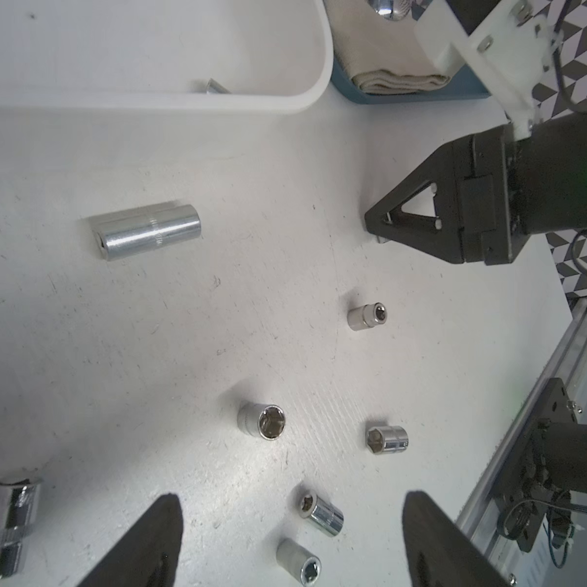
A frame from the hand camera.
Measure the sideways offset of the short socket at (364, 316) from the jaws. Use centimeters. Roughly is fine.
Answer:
right 7
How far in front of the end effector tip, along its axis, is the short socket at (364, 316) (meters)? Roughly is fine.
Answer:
0.14
